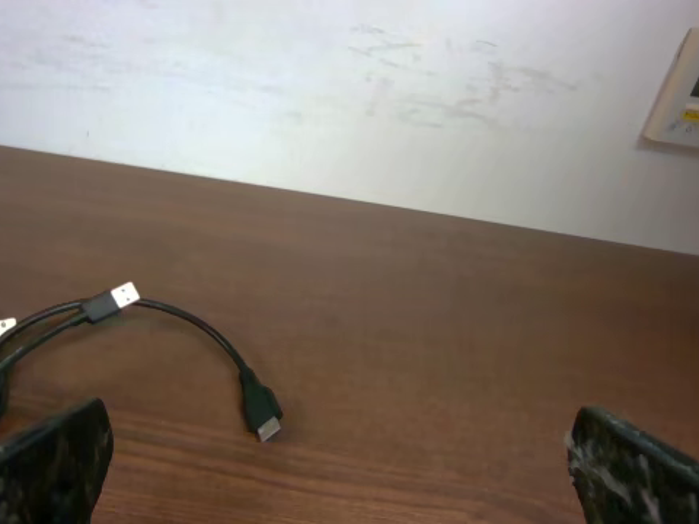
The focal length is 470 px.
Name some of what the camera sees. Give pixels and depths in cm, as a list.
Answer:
- loose plug [264, 415]: 28.8 cm

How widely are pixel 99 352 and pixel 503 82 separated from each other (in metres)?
0.49

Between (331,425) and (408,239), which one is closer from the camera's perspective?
(331,425)

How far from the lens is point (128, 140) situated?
59.8 cm

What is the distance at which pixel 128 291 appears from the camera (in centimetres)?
28.6

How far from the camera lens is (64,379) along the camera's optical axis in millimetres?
303

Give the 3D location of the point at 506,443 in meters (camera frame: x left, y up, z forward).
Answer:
(-0.104, -0.121, 0.316)

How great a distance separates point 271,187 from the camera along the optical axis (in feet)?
2.04

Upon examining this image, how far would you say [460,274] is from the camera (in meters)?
0.50

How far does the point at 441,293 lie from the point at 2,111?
1.929 feet

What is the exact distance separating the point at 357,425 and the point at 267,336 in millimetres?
105

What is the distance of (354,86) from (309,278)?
250 millimetres

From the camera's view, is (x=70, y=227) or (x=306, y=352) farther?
(x=70, y=227)

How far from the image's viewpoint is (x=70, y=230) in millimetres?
460

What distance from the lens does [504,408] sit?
1.122ft

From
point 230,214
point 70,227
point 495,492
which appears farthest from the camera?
point 230,214

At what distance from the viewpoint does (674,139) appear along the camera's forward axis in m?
0.56

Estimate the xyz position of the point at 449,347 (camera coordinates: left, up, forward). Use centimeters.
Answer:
(-8.3, -7.1, 39.4)
